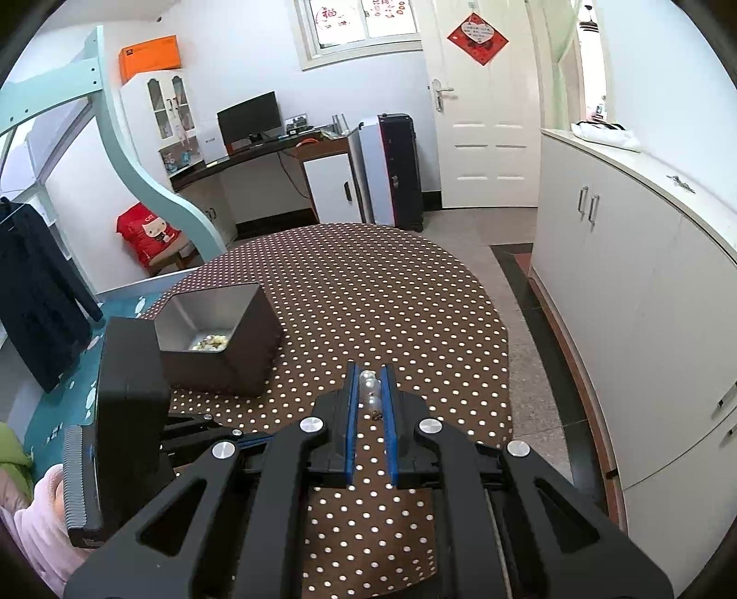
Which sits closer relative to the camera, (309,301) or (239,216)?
(309,301)

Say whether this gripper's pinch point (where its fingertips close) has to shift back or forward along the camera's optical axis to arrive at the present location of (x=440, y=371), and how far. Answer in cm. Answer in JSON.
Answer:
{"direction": "forward", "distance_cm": 10.6}

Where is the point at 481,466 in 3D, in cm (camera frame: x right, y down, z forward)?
(3.1, 4.6, 6.4)

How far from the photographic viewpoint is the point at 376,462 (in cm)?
18.3

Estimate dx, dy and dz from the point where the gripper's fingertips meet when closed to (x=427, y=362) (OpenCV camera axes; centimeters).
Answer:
(5.1, 1.8, 11.5)

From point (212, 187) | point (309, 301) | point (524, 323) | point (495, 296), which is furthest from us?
point (212, 187)

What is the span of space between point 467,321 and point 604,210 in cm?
74.7

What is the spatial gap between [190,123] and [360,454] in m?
2.606

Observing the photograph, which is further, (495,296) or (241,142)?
(241,142)

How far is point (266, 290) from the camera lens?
0.382m

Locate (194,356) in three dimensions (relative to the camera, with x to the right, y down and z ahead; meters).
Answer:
(-0.147, 0.047, 0.205)

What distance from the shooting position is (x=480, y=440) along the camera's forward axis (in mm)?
179

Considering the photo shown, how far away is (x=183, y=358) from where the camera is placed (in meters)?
0.212

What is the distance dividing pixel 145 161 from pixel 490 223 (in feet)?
8.159

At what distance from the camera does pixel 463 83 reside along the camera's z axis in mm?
1421

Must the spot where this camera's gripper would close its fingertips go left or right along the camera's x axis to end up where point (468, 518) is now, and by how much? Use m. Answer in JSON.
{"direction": "right", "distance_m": 0.019}

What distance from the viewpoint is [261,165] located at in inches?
80.68

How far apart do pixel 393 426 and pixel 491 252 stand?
1.686m

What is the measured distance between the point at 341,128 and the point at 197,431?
83.20 inches

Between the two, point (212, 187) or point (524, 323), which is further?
point (212, 187)

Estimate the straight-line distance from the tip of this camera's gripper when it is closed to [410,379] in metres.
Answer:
0.114

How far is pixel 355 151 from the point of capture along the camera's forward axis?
58.66 inches

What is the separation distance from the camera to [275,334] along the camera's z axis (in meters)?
0.289

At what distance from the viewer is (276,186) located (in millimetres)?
2173

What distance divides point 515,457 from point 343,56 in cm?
229.5

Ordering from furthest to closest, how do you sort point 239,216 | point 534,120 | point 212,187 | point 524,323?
point 239,216 > point 212,187 > point 534,120 > point 524,323

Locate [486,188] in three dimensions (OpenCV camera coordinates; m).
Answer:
(0.895, -0.848, 1.910)
